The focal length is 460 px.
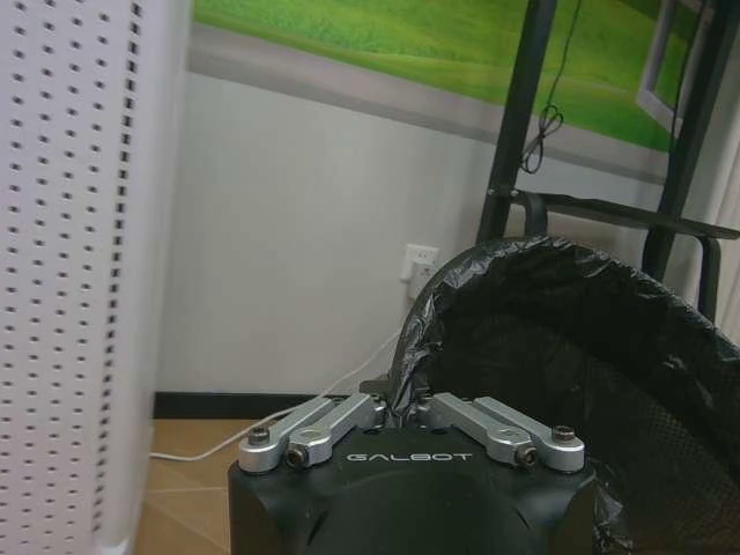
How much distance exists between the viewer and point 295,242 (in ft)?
3.153

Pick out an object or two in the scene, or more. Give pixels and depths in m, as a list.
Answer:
- white perforated appliance (80,265): 0.372 m

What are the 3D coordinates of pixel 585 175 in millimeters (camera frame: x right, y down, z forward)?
(549, -283, 1161)

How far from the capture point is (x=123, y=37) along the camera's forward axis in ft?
1.140

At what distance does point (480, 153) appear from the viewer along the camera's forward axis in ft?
3.443

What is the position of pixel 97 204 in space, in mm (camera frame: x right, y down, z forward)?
(-222, -66, 367)

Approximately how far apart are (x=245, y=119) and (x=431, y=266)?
0.495m

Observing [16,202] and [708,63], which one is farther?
[708,63]

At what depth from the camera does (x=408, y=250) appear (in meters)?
1.045

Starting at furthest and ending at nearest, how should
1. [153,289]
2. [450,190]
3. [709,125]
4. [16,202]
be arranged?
[709,125] > [450,190] > [153,289] > [16,202]

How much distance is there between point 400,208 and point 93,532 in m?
0.786

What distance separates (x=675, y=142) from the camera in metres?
1.129

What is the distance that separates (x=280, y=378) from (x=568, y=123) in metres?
0.920

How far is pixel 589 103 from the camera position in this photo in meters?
1.113

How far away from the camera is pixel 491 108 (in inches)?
40.65

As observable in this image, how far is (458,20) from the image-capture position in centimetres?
96.0

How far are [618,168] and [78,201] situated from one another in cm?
123.3

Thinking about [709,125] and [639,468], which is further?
[709,125]
